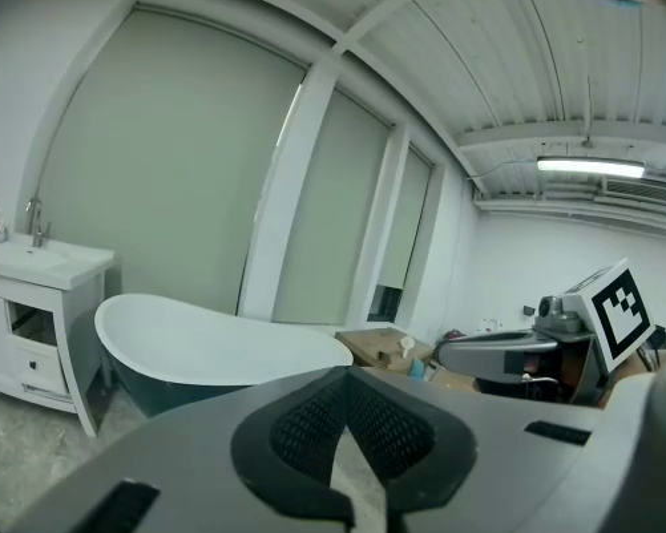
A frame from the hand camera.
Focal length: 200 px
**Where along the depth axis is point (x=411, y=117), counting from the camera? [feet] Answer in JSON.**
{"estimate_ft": 5.6}

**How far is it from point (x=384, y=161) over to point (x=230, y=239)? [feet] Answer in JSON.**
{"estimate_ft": 5.2}

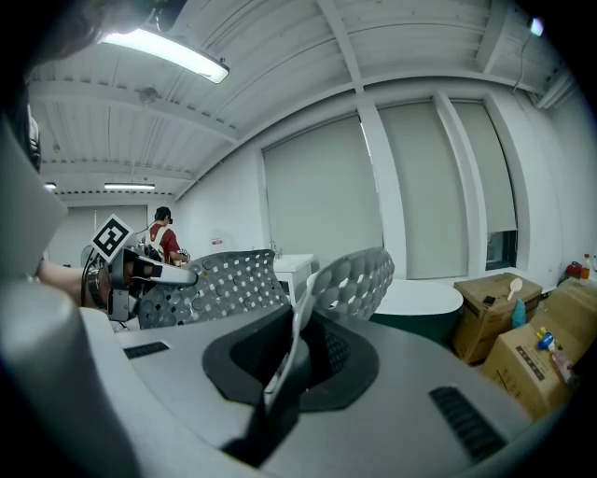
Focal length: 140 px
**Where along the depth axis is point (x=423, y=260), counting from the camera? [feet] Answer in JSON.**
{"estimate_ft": 4.0}

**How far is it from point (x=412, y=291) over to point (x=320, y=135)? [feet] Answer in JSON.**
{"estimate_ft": 6.9}

